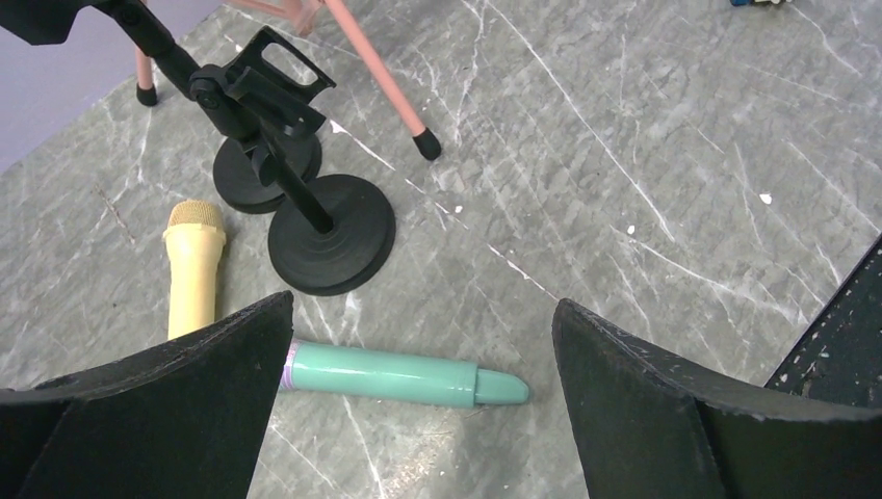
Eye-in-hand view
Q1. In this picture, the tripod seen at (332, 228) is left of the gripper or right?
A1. left

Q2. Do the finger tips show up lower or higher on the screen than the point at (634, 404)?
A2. Higher.

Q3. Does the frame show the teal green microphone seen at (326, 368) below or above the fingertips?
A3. Below.

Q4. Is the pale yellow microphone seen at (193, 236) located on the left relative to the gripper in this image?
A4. Yes.

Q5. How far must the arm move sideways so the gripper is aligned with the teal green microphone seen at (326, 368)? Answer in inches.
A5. 3.0 left

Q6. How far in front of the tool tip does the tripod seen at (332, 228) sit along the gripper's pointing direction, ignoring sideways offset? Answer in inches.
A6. 7.0

